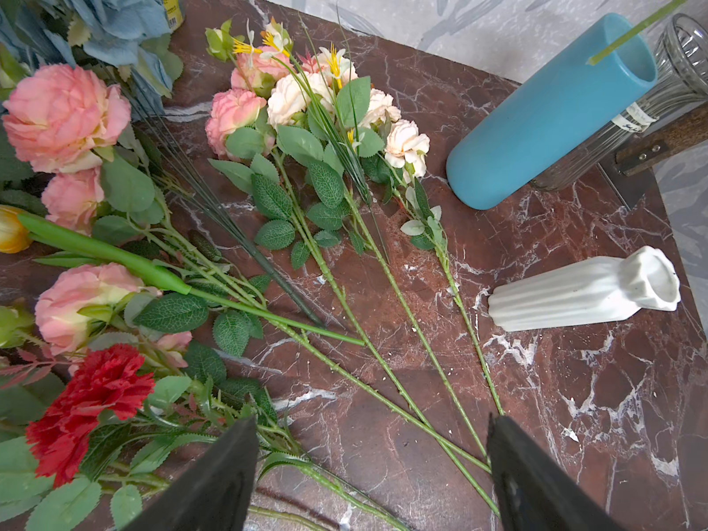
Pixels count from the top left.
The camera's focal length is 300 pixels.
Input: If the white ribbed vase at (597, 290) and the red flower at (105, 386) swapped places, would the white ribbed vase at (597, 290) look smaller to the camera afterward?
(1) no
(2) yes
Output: 1
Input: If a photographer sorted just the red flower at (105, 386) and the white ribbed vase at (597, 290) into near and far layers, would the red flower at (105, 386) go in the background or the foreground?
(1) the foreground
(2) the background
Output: 1
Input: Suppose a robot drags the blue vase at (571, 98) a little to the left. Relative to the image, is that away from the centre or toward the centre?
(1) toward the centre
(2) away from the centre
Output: 1
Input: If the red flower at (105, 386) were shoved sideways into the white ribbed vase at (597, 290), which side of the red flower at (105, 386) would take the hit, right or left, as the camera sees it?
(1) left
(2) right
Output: 2
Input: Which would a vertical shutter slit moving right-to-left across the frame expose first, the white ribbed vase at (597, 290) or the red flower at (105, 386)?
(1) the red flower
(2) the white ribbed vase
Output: 2
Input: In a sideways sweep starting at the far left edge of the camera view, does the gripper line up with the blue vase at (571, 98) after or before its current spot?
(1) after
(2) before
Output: 1
